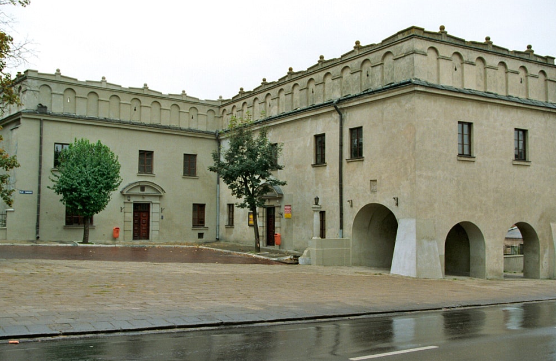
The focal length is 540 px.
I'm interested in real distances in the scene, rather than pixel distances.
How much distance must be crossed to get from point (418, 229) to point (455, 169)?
338 cm

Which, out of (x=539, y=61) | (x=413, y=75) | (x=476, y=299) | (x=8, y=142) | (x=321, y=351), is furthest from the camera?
(x=8, y=142)

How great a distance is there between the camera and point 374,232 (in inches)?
1004

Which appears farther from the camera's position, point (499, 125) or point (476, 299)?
point (499, 125)

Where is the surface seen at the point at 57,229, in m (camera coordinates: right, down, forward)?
(-12.48, 2.79, 30.18)

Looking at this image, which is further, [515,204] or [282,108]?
[282,108]

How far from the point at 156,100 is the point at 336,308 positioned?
25.6m

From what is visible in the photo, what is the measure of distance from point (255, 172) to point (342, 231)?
5455 millimetres

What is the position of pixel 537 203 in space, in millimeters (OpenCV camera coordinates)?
(12160, 1066, 25381)

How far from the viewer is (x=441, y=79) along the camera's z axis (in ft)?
75.2

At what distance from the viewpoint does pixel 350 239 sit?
81.0 feet

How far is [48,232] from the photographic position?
2985cm

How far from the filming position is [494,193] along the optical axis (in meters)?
23.9

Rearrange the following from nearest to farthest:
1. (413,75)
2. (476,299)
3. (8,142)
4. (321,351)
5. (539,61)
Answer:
(321,351) < (476,299) < (413,75) < (539,61) < (8,142)

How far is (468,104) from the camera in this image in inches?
927

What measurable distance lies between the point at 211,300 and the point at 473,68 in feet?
57.0

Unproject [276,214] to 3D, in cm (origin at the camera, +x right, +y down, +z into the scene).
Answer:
(-8, 192, 2990)

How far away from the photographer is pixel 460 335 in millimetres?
9136

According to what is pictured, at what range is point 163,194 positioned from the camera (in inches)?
1336

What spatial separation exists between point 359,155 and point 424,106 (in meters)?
3.83

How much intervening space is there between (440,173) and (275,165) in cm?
917

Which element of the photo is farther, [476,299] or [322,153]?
[322,153]

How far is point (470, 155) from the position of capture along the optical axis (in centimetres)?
2347
